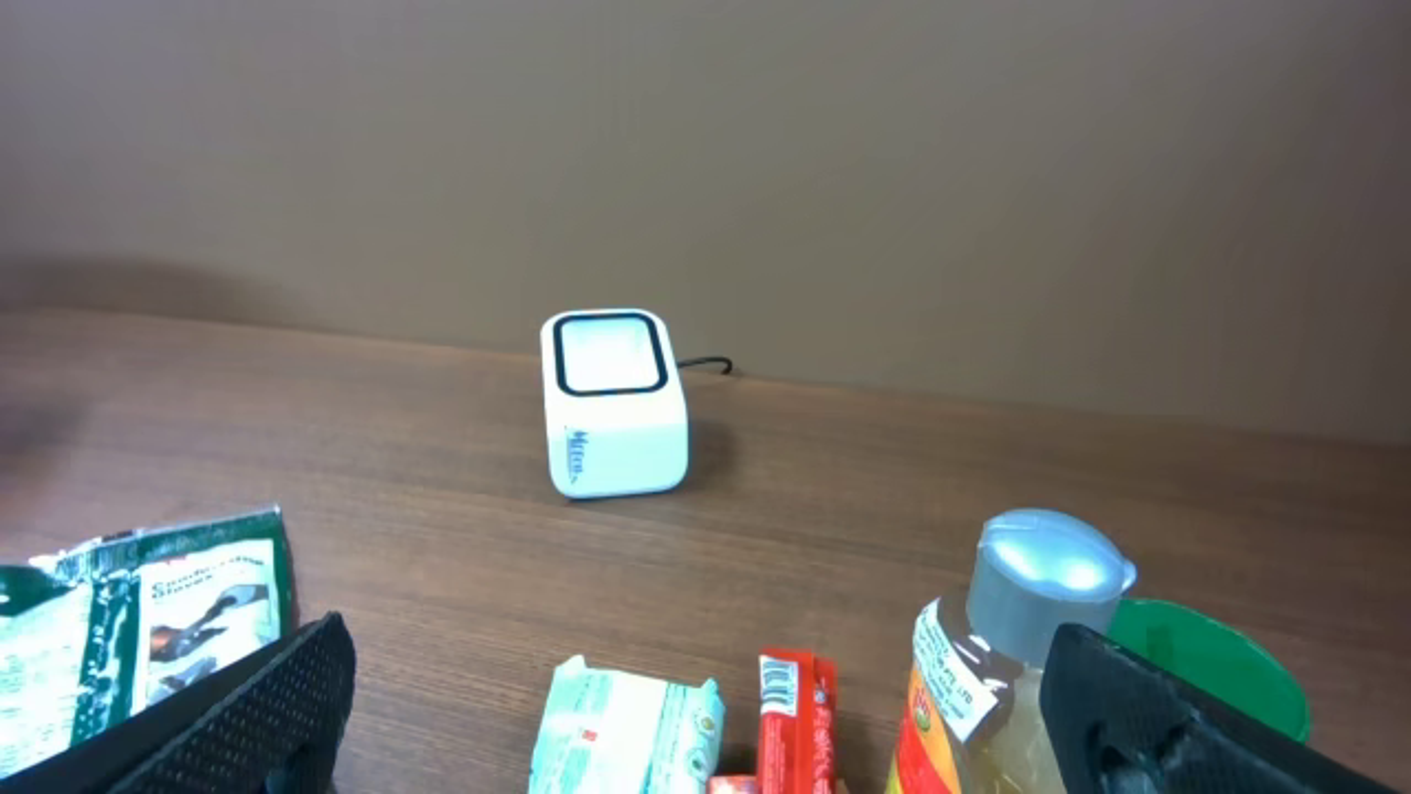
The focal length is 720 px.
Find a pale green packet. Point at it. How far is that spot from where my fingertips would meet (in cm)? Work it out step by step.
Where the fingertips would meet: at (696, 658), depth ≈ 9.5 cm
Pale green packet: at (629, 728), depth ≈ 26.8 cm
Ahead = object depth - fingertip depth = 26.8 - 9.5 = 17.3 cm
Right of the fingertips ≈ -2.6 cm
Down from the fingertips ≈ 9.1 cm
Distance = sqrt(ahead^2 + right^2 + down^2) = sqrt(17.3^2 + (-2.6)^2 + 9.1^2) = 19.7 cm
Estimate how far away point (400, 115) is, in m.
0.612
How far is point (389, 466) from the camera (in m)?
0.496
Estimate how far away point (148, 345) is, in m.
0.683
